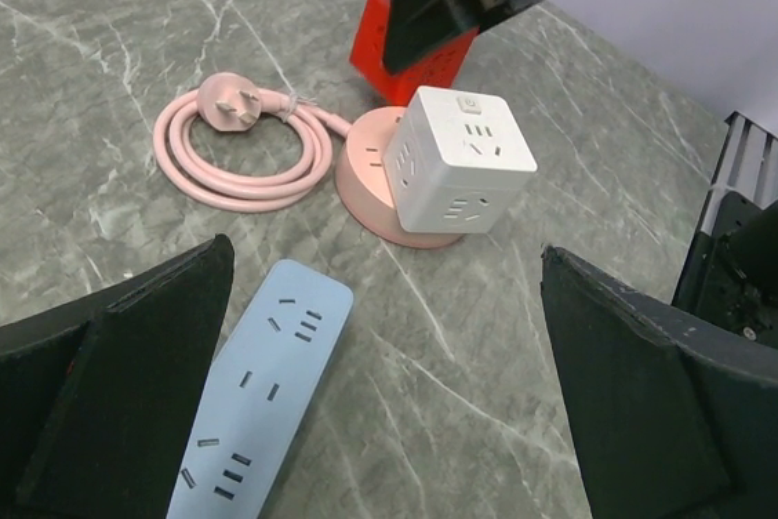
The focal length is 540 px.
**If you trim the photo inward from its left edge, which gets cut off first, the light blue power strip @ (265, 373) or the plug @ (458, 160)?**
the light blue power strip

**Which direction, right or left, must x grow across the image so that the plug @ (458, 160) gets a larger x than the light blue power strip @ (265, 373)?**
right

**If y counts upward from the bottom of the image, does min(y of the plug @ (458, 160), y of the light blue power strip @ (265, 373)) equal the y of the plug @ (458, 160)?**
no

